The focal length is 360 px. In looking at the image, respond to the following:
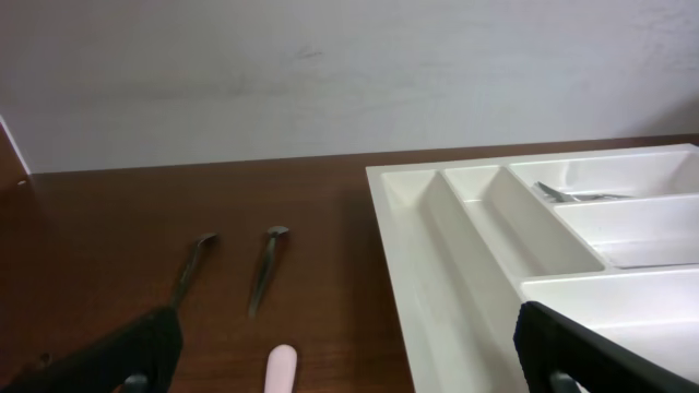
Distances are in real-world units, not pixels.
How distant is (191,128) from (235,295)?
0.359 meters

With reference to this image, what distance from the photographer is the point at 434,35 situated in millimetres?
539

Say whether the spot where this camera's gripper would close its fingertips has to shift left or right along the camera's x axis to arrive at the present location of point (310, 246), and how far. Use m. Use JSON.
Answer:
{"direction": "left", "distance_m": 0.046}

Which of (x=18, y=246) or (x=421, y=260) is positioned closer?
(x=421, y=260)

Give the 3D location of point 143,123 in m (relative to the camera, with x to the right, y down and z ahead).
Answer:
(-0.345, -0.123, 0.586)

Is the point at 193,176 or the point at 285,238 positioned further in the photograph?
the point at 193,176

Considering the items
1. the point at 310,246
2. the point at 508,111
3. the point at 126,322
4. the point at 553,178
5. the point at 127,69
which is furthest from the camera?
the point at 508,111

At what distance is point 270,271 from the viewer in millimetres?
378

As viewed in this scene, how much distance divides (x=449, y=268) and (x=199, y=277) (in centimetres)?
26.6

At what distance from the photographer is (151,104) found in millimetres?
571

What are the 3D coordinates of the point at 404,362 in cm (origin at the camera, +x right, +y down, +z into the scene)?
(4.2, 13.0, 27.8)

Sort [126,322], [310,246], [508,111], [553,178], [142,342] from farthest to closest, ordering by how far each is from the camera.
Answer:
[508,111] → [553,178] → [310,246] → [126,322] → [142,342]

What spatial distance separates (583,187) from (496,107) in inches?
7.89

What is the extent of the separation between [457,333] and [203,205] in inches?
14.77

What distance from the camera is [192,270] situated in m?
0.385

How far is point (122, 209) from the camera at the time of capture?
1.656 feet

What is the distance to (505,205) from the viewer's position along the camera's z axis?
440 mm

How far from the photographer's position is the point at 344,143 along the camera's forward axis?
620mm

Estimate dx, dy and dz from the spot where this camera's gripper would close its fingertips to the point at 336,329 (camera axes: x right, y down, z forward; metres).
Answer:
(-0.011, 0.081, 0.214)

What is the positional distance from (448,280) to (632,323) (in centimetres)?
15.5

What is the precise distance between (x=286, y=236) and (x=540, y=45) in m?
0.487

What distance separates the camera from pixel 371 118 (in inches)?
23.59

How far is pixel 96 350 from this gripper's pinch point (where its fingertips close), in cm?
5.6

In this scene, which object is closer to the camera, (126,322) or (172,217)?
(126,322)

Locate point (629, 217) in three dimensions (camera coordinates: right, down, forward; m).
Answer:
(0.303, 0.022, 0.381)

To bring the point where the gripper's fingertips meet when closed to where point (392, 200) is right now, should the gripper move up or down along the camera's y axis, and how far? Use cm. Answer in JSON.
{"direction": "up", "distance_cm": 3.0}

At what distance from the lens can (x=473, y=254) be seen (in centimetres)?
34.4
